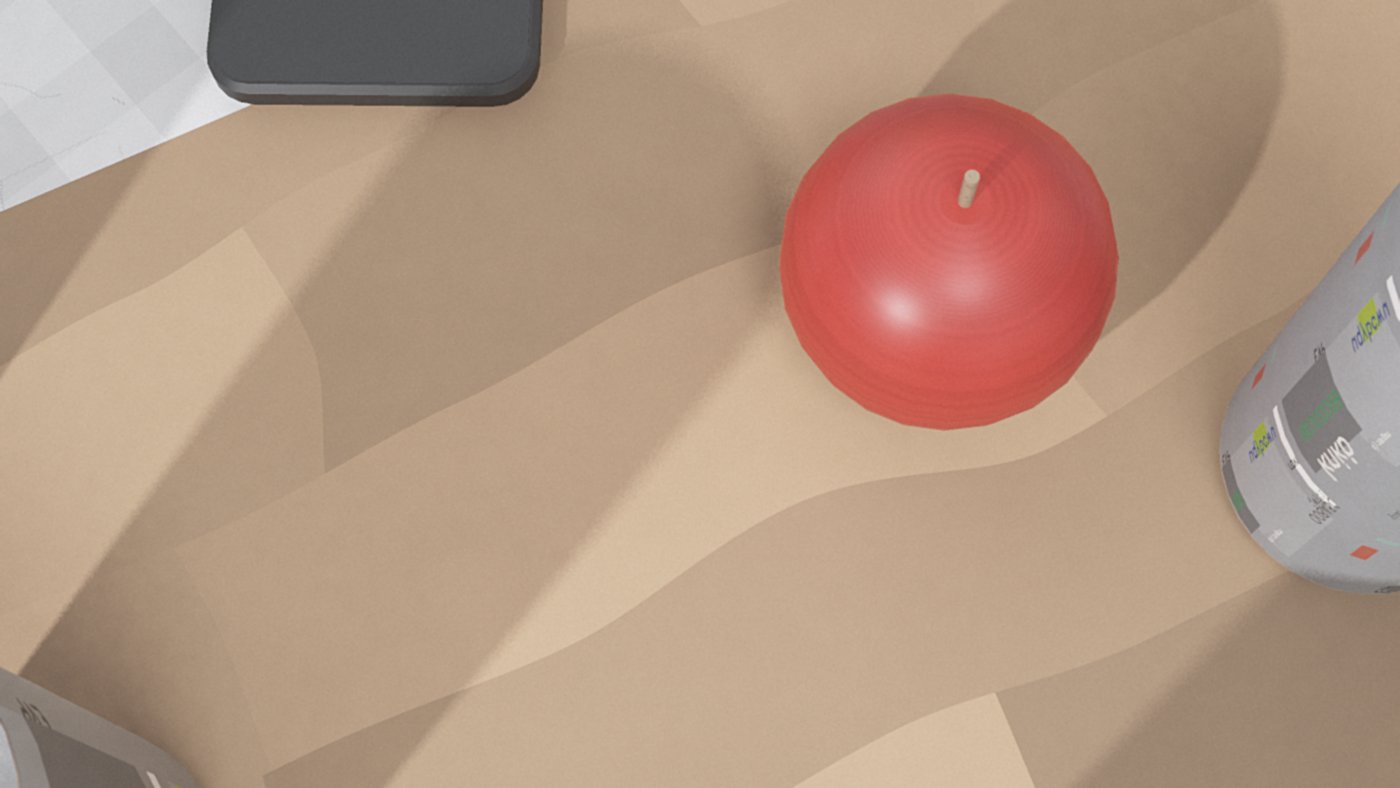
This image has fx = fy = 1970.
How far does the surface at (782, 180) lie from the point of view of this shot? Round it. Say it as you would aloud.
Forty centimetres

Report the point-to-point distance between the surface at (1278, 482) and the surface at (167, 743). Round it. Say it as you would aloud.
Twenty-one centimetres

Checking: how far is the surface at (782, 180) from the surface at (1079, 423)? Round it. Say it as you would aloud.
Eight centimetres

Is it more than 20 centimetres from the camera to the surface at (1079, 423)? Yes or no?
Yes

